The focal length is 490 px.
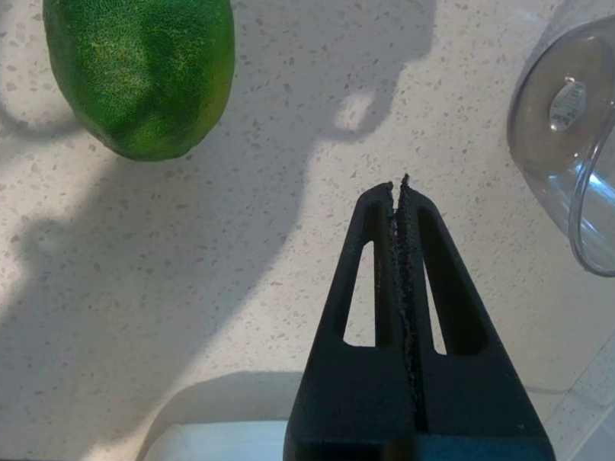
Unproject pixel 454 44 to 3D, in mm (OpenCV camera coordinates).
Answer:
(80, -102, 264)

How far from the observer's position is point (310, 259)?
291mm

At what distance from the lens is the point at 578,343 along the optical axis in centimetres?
48.5

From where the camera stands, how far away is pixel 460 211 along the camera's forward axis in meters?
0.319

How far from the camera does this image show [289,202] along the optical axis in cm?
26.5

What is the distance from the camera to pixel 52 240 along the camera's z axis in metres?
0.227

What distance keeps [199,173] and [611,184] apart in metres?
0.261

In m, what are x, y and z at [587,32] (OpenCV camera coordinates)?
(0.163, -0.116, 0.275)

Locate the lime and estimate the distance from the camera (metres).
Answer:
(139, 51), 0.156 metres

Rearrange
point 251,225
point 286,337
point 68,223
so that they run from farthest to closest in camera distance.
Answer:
point 286,337, point 251,225, point 68,223

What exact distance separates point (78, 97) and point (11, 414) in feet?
0.611

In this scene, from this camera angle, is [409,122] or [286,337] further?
[286,337]

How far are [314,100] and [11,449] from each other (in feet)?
0.800

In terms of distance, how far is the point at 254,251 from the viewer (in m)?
0.272

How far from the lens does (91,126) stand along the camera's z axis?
173mm

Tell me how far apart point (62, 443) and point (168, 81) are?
0.227 m

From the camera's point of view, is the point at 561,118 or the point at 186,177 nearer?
the point at 186,177

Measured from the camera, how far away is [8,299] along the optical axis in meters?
0.232
